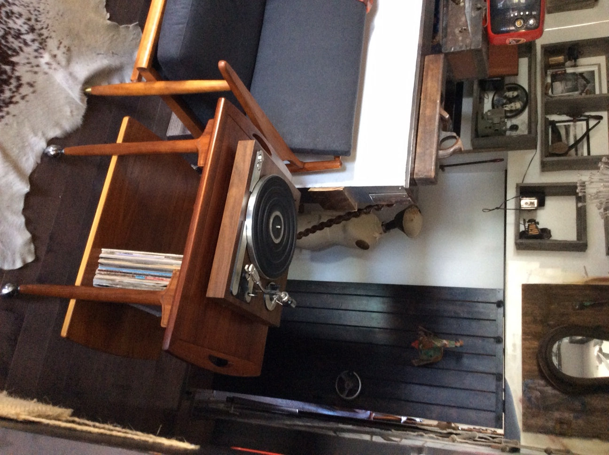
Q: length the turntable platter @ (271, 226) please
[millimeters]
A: That's around 274 millimeters.
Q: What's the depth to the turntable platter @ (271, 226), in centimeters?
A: 149.4 centimeters from the camera.
